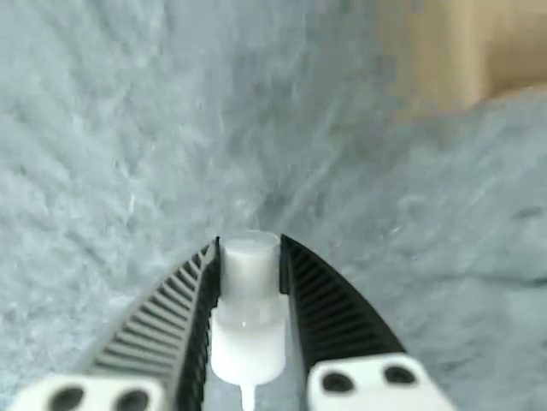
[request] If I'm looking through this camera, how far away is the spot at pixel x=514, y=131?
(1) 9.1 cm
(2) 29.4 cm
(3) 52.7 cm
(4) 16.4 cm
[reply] 4
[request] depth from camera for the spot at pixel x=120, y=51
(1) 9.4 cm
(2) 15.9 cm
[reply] 2
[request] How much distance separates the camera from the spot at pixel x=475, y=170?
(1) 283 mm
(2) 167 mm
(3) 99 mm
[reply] 2
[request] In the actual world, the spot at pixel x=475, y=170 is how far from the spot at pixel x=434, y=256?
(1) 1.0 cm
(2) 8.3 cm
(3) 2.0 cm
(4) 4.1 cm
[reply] 4
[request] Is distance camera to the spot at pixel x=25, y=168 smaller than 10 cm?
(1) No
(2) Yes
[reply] 1
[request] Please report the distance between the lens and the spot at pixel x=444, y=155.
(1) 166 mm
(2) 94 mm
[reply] 1
